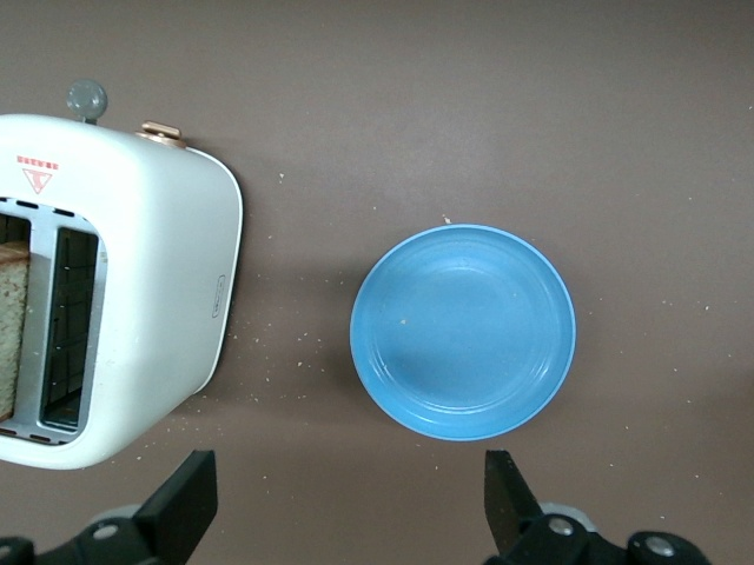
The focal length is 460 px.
(1) Would the white toaster appear on the left or right if this photo were shown mirrored? Format: JSON
Solution: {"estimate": "right"}
(2) Hooking the white toaster and towing it rightward across the picture would take it which way, toward the centre or away from the centre? Format: JSON
Solution: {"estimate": "toward the centre"}
